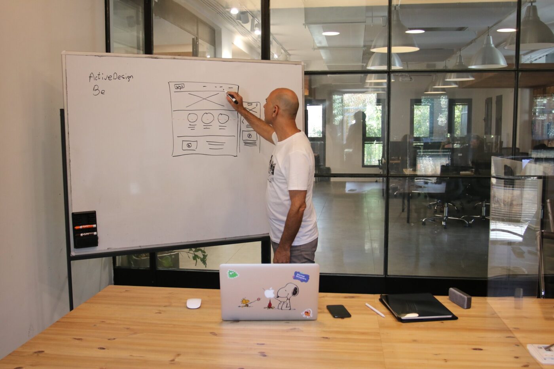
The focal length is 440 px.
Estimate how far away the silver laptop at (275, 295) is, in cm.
165.3
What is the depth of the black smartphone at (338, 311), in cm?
179.8
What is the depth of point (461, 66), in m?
3.371
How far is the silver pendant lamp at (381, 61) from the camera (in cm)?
344.3
